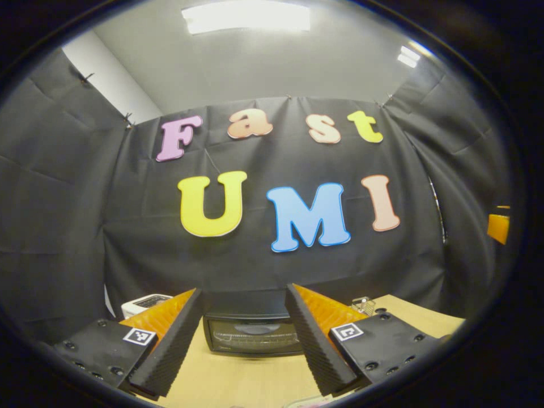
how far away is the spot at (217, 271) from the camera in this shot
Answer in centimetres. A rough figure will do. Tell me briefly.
It's about 72cm away.

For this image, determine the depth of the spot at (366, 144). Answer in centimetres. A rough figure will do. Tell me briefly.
Estimated at 97cm.

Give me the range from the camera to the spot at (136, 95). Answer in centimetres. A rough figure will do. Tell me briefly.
146cm, roughly.

